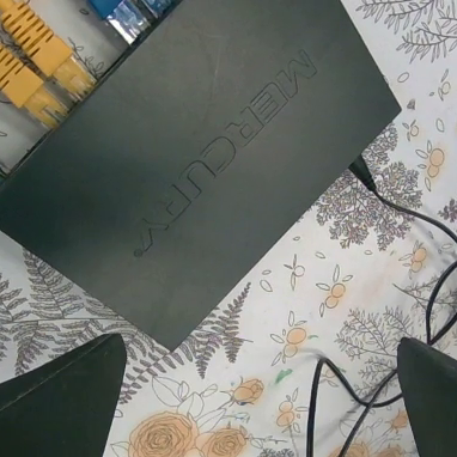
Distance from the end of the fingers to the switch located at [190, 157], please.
approximately 3.4 in
